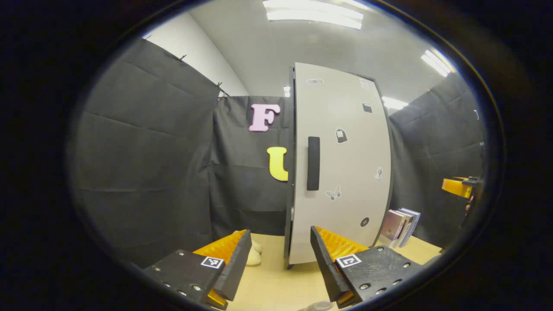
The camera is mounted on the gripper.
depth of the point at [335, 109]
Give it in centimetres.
40.5 cm
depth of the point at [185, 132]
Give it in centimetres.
84.2 cm
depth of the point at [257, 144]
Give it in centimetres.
119.2 cm
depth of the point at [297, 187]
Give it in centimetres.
37.9 cm
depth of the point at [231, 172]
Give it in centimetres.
107.2 cm
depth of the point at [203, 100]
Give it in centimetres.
102.5 cm
